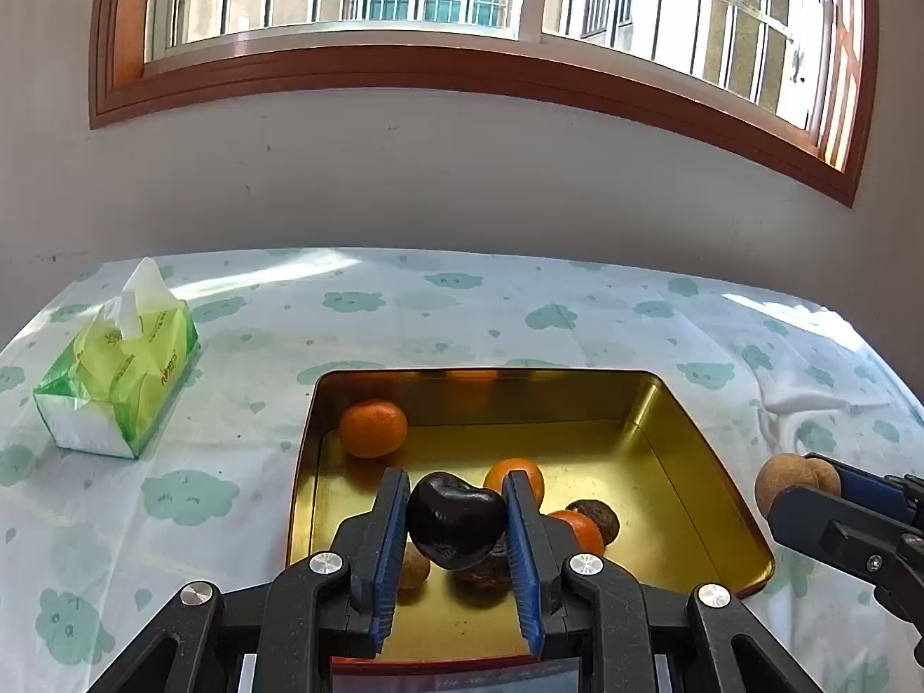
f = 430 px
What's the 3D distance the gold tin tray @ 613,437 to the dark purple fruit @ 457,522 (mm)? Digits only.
229
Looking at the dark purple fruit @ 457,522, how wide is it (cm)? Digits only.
2.6
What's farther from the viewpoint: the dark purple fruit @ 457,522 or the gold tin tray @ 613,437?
gold tin tray
